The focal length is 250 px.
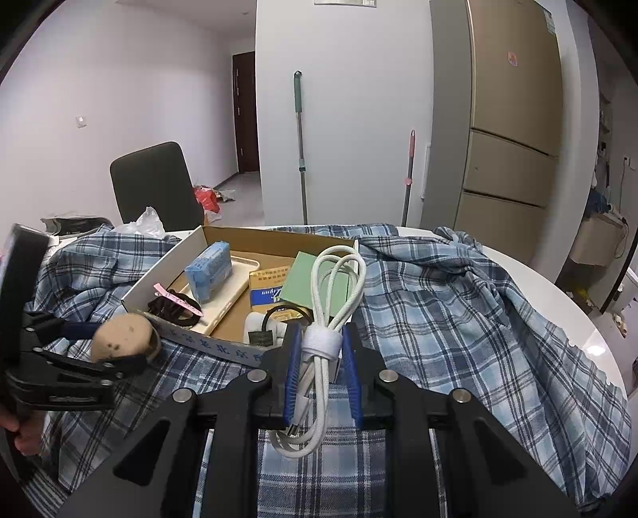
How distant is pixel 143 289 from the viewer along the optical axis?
236mm

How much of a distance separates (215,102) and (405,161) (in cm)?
296.3

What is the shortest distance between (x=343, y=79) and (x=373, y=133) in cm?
33.6

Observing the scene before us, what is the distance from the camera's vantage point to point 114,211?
1384 millimetres

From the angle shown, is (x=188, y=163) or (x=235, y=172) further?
(x=235, y=172)

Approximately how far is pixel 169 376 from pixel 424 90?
145.1 centimetres

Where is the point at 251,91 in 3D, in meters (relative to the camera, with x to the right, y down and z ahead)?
(-1.047, -2.751, 3.045)

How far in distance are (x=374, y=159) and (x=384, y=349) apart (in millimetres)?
1204

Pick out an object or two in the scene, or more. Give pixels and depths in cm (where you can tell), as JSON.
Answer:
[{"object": "round white table", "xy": [578, 319]}, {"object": "box", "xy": [199, 343], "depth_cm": 19.4}, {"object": "coiled white cable", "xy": [325, 319]}, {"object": "dark chair", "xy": [156, 183], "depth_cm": 82.3}, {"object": "blue plaid shirt", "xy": [459, 319], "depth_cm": 23.4}, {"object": "tan fridge", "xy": [514, 120]}]

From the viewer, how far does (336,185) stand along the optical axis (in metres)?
1.299

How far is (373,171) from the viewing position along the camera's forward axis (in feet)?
4.055

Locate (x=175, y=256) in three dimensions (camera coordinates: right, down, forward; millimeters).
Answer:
(-193, -13, 294)

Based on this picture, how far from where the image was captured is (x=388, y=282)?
0.960 ft

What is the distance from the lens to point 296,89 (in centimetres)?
100.6

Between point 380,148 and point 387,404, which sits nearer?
point 387,404

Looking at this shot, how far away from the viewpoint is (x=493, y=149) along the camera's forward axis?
66.6cm

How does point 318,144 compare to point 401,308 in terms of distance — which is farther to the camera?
point 318,144

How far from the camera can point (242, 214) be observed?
241.6 cm
